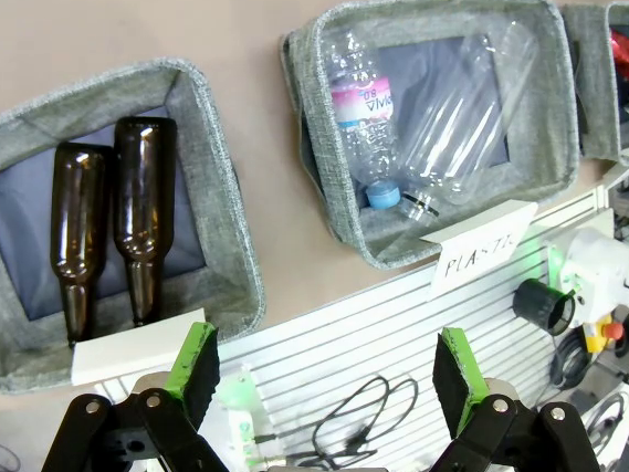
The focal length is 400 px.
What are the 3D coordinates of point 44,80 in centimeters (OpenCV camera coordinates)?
(-25.6, -15.0, 30.2)

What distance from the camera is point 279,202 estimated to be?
0.39m

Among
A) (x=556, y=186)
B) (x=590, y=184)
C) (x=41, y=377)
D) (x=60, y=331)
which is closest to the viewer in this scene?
(x=41, y=377)

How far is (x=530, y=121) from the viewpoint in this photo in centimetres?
41.1

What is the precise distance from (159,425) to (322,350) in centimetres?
53.3

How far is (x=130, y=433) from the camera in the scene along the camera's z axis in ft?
0.30

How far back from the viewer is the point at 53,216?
0.947ft

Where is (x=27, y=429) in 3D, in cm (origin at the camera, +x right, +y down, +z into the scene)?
(-102.5, 69.9, 105.4)

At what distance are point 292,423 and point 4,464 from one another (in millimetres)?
1393

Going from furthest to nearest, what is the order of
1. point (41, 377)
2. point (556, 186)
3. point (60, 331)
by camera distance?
point (556, 186) → point (60, 331) → point (41, 377)

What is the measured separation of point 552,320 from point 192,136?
0.68 meters

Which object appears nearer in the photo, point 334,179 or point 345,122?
point 334,179

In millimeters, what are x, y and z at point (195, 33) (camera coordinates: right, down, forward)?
(-111, -191, 333)

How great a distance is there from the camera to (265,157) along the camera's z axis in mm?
378

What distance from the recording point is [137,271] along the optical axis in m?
0.33

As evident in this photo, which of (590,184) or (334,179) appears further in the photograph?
(590,184)

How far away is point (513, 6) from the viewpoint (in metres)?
0.34

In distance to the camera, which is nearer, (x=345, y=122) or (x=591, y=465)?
(x=591, y=465)

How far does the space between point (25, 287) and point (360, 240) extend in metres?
0.33

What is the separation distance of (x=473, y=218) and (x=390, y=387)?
38.2 centimetres

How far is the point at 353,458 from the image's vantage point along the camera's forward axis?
658 mm

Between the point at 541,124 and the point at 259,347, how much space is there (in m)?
0.48

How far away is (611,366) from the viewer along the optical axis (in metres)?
0.79
